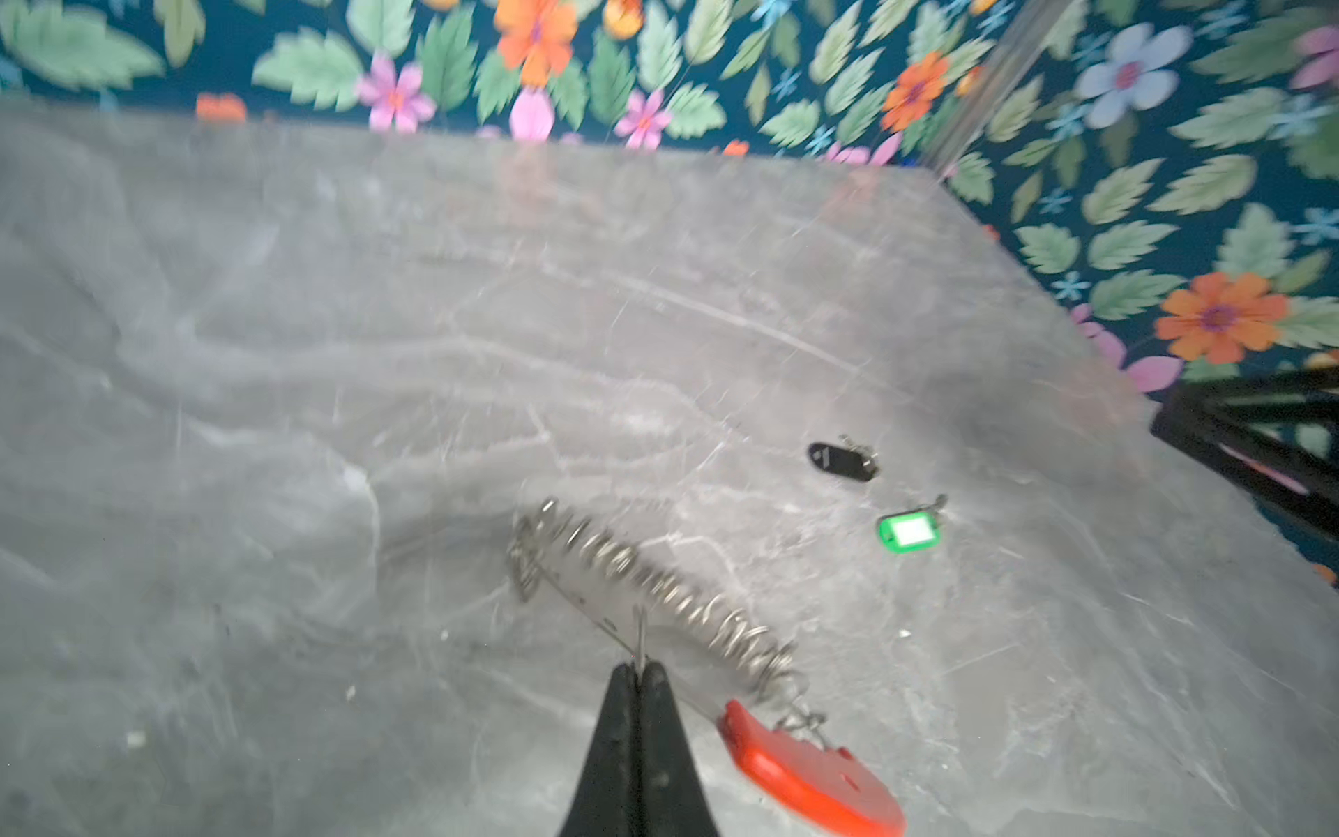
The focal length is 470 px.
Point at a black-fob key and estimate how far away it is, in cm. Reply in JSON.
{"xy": [839, 460], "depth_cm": 33.0}
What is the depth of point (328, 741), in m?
0.189
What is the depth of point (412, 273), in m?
0.326
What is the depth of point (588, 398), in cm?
30.8
